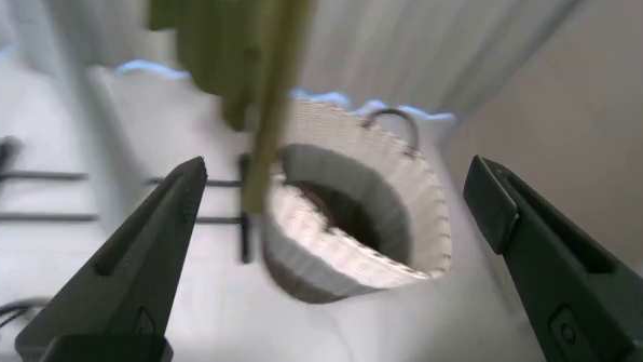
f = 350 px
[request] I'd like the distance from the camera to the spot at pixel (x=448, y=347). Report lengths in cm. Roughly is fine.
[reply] Around 111cm.
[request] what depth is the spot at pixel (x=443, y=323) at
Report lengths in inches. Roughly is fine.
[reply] Looks like 45in.
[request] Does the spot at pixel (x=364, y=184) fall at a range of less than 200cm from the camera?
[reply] yep
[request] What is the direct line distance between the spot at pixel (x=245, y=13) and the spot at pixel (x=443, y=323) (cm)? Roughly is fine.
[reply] ~108cm
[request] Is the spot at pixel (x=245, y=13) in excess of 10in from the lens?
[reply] yep
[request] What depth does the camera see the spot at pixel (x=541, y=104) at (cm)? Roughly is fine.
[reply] Estimated at 122cm.
